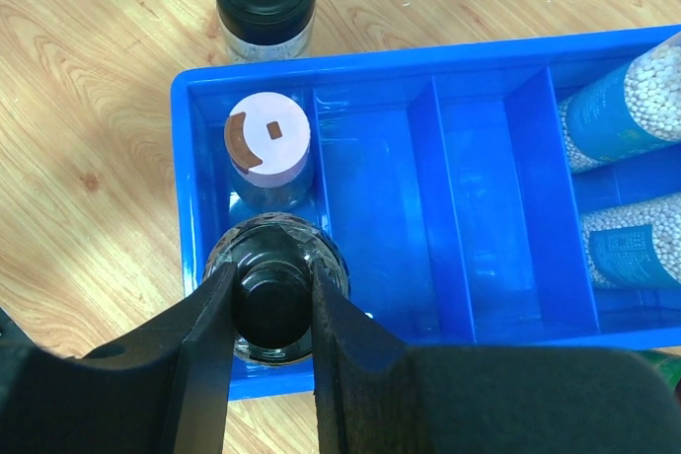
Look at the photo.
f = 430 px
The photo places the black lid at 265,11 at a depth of 24.5 centimeters.
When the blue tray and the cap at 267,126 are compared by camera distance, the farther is the blue tray.
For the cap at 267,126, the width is 4.5 centimeters.
